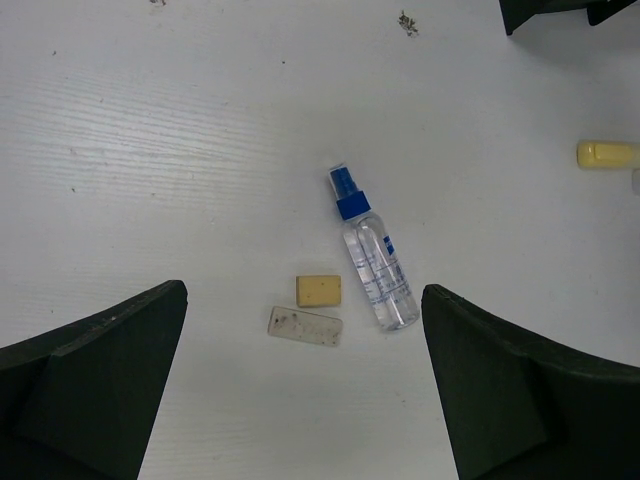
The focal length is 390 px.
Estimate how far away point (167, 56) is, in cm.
28.1
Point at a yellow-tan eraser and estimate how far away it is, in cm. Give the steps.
Location: (316, 290)
Endpoints: (297, 291), (340, 291)
Apparent size = 340 − 297 = 43 px
Actual size ≈ 3.2 cm
Depth = focal length × actual size ÷ apparent size = 390 × 3.2 ÷ 43 = 29.0 cm
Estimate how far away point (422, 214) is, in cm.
32.6
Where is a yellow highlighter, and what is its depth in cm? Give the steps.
Location: (594, 154)
Endpoints: (608, 142), (608, 168)
Apparent size = 168 − 142 = 26 px
Actual size ≈ 2.4 cm
Depth = focal length × actual size ÷ apparent size = 390 × 2.4 ÷ 26 = 36.0 cm
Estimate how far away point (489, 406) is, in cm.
9.1
